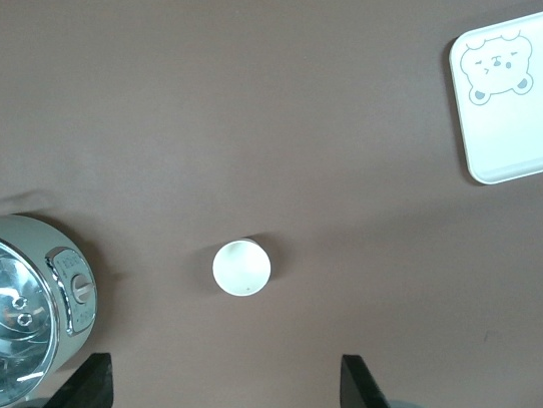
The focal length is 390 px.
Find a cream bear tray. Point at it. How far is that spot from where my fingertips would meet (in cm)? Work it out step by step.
Where the fingertips would meet: pixel (226, 375), depth: about 16.4 cm
Cream bear tray: pixel (509, 66), depth: about 55.6 cm
Forward = object depth - fingertip depth = 55.6 - 16.4 = 39.2 cm
Right of the fingertips: about 38.4 cm
Down from the fingertips: about -29.7 cm
Total distance = sqrt(forward^2 + right^2 + down^2) = sqrt(39.2^2 + 38.4^2 + (-29.7)^2) = 62.4 cm
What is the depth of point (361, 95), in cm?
57.0
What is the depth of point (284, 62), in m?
0.57
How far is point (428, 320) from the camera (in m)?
0.61
